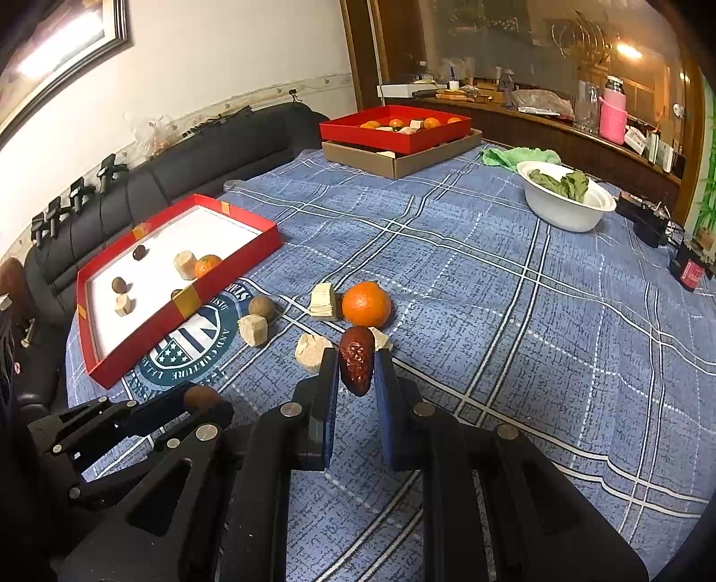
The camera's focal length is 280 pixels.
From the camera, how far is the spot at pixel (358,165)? 18.0 inches
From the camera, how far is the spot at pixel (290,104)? 43.7 inches
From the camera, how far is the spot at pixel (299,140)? 46.0 inches
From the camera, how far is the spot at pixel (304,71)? 45.9 inches
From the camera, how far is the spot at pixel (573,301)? 7.4 inches
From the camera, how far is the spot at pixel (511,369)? 6.3 inches
